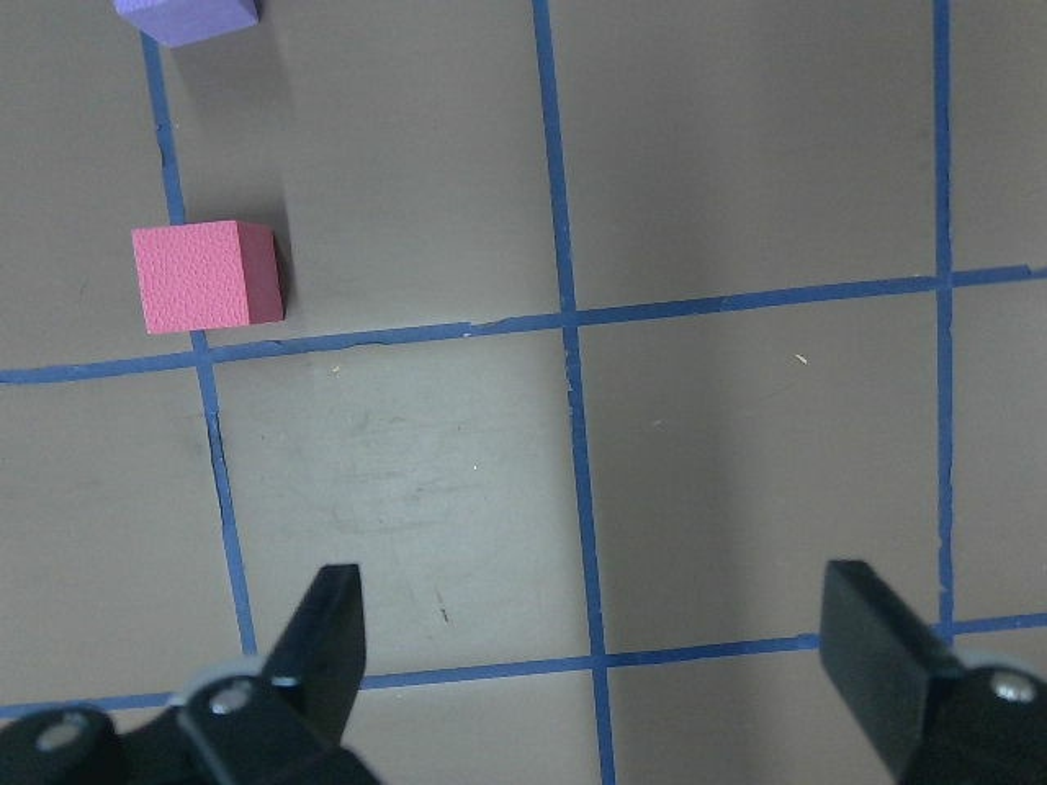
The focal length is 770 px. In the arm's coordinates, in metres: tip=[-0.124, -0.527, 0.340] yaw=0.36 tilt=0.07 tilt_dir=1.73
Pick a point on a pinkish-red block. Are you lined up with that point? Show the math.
Pinkish-red block: pixel (205, 278)
Going straight down, the gripper lands at: (559, 375)
Gap right in the picture ~ -0.200 m
Gap up in the picture ~ 0.066 m
Picture right, in the arm's axes = (cos(yaw), sin(yaw)) = (cos(0.36), sin(0.36)) = (0.936, 0.352)
Picture up, in the arm's axes = (-sin(yaw), cos(yaw)) = (-0.352, 0.936)
Move = gap right * picture right + gap up * picture up = -0.200 * (0.936, 0.352) + 0.066 * (-0.352, 0.936) = (-0.210, -0.009) m
Goal = tip + move = (-0.124, -0.527) + (-0.210, -0.009) = (-0.334, -0.536) m
Length of the move = sqrt((-0.210)**2 + (-0.009)**2) = 0.210 m
Lined up (within 0.02 m)? 0.210 >= 0.02, so no
